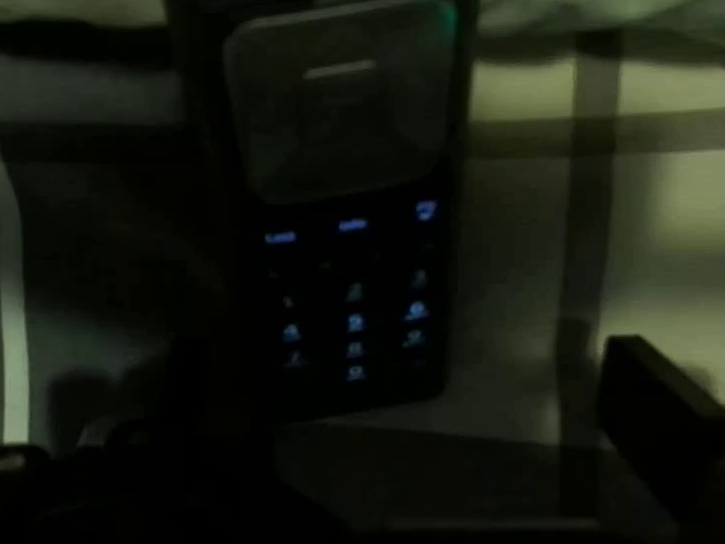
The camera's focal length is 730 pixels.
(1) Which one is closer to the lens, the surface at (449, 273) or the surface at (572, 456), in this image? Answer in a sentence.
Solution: The nearer one is the surface at (449, 273).
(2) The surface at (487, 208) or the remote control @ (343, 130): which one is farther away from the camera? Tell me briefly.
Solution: Looks like the surface at (487, 208).
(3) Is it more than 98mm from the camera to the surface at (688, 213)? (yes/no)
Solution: yes
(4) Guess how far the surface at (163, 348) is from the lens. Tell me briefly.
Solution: 162mm or so.
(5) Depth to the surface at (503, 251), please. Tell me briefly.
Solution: Depth: 169mm.
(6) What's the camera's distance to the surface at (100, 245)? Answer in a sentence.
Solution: It's 157mm away.
